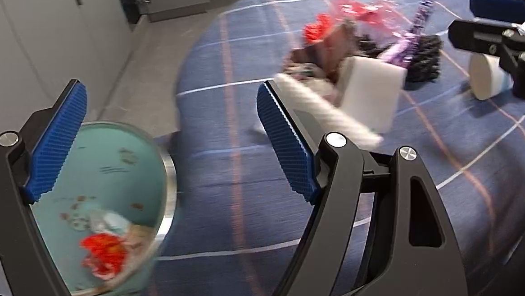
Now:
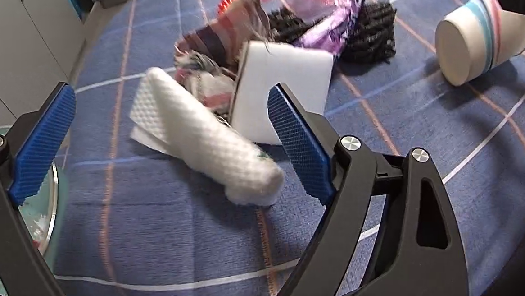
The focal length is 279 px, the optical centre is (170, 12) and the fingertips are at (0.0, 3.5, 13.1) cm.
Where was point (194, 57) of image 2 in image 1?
[309, 67]
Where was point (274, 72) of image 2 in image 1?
[370, 79]
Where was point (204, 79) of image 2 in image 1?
[316, 84]
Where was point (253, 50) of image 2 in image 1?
[358, 62]
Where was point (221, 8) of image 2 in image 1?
[307, 31]
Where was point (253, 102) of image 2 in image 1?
[359, 101]
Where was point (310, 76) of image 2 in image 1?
[391, 83]
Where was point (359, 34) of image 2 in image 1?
[416, 58]
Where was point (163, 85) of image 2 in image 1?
[292, 86]
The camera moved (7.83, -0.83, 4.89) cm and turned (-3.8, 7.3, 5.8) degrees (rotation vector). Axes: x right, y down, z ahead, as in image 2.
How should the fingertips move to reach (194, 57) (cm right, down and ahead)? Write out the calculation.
Match in image 1: (309, 67)
Lens distortion: too large to triangulate
Estimated depth ≈ 18.5 cm
Right of the camera = (x − centre x) × depth ÷ focal length = (194 − 170) × 18.5 ÷ 279 = 1.6 cm
Down from the camera = (y − centre y) × depth ÷ focal length = (57 − 12) × 18.5 ÷ 279 = 3.0 cm
Offset = (right, down, depth) − fingertips = (1.6, 3.0, 18.5) − (0.0, 3.5, 13.1) = (1.6, -0.5, 5.4) cm
Is that point where the fingertips would close? no
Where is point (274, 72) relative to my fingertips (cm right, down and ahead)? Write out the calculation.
Match in image 1: (370, 79)
Lens distortion: too large to triangulate
Estimated depth ≈ 14.1 cm
Right of the camera ≈ 5.6 cm
Down from the camera ≈ 3.2 cm
Offset = (right, down, depth) − fingertips = (5.6, 3.2, 14.1) − (0.0, 3.5, 13.1) = (5.6, -0.3, 1.0) cm
Is that point where the fingertips would close? no
